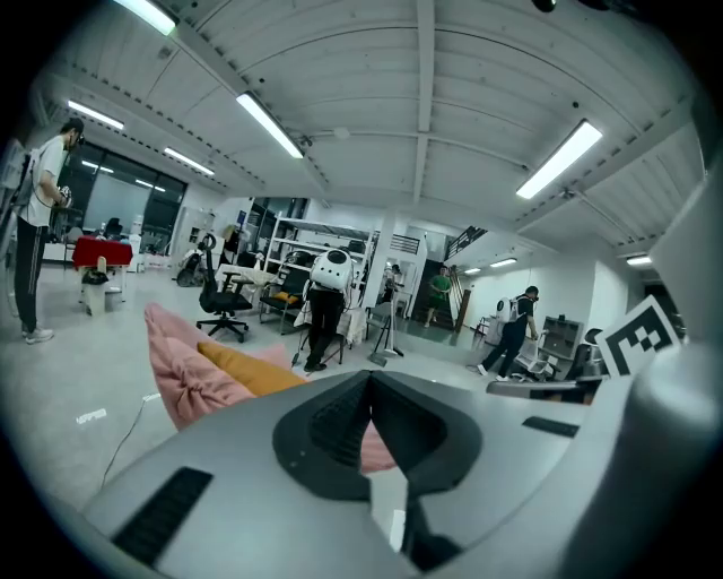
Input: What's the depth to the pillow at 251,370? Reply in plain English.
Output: About 0.35 m.
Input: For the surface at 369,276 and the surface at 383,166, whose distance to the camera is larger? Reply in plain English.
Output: The surface at 369,276 is more distant.
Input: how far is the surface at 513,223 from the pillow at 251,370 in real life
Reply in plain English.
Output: Looks like 4.11 m.
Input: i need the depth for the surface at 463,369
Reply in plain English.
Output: 2.58 m from the camera.
